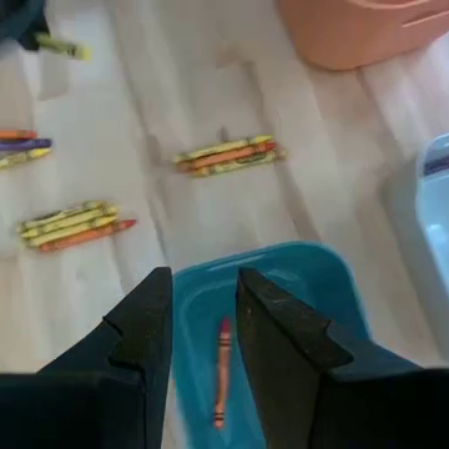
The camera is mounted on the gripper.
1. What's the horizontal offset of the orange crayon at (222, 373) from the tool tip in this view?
right by 1.2 inches
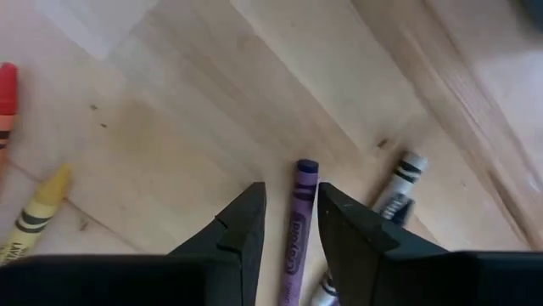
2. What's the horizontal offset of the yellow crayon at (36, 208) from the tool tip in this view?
left by 3.5 inches
